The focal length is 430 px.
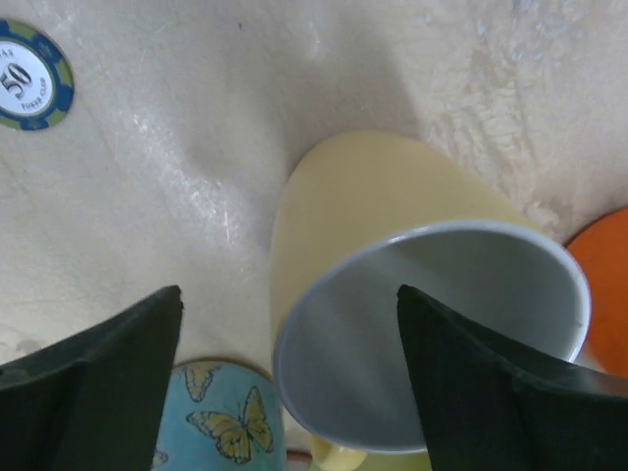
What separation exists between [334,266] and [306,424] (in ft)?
0.164

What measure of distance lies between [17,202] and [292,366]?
150 millimetres

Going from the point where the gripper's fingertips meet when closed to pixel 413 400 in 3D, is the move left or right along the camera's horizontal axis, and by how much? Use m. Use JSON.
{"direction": "right", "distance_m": 0.042}

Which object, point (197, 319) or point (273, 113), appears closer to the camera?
point (273, 113)

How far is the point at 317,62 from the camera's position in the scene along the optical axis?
16.7 centimetres

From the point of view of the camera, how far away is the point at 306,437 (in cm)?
29.0

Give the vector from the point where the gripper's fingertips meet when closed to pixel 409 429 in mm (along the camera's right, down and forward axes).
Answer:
(39, 32, -15)

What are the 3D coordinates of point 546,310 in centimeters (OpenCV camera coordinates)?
(6.3, 2.0, 11.8)

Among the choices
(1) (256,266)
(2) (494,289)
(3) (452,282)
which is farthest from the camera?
(1) (256,266)

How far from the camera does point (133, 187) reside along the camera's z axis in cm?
18.4

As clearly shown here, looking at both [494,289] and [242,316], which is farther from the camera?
[242,316]

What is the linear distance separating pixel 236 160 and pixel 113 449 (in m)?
0.124

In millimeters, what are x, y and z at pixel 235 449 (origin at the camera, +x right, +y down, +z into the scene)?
(-37, 99, 194)

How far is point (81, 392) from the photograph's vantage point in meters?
0.074

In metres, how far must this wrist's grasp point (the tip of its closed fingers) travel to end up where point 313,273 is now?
0.054

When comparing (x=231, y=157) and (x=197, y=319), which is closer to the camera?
(x=231, y=157)

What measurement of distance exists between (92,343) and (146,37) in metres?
0.118

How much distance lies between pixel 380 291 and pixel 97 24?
0.153 meters

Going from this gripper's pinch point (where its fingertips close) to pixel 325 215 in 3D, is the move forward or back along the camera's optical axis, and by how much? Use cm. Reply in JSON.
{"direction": "back", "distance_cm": 3.3}

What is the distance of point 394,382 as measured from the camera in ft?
0.479

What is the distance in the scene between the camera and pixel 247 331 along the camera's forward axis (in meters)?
0.234

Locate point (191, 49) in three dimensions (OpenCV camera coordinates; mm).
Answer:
(-46, -70, 159)

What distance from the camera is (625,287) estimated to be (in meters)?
0.188

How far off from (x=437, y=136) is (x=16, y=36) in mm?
168

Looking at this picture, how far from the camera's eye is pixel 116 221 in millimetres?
191

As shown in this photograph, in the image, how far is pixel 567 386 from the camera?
0.212ft

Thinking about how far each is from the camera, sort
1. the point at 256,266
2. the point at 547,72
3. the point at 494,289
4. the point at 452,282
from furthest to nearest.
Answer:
1. the point at 256,266
2. the point at 547,72
3. the point at 452,282
4. the point at 494,289
